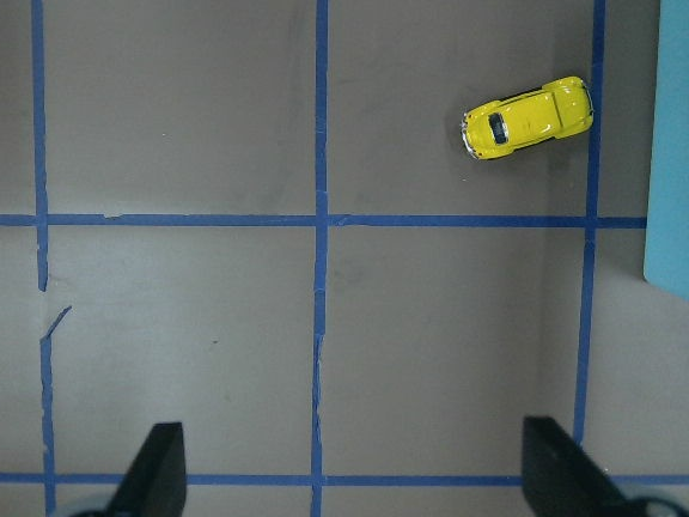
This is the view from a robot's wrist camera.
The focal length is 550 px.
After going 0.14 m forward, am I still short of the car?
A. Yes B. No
A.
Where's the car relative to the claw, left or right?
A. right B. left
A.
